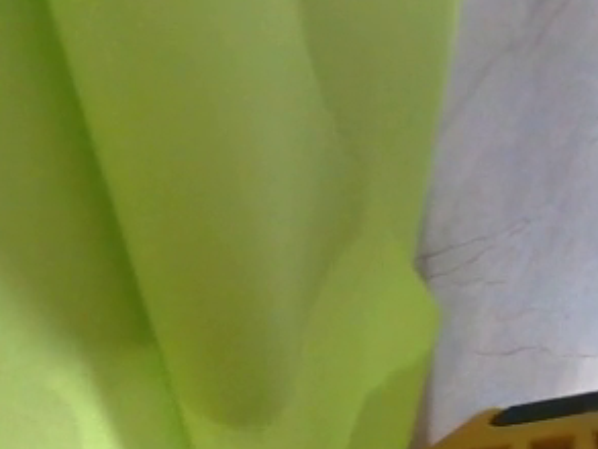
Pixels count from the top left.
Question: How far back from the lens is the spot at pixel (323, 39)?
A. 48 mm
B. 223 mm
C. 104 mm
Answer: C

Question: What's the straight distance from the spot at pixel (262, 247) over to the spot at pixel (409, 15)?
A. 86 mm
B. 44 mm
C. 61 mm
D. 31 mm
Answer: B

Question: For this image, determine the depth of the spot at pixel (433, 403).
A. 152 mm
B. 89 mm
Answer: A

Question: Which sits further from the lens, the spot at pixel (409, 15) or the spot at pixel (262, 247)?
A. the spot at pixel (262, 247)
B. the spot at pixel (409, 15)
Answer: B

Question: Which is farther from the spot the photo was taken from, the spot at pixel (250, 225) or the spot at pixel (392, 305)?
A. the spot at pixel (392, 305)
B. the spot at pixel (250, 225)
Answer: A

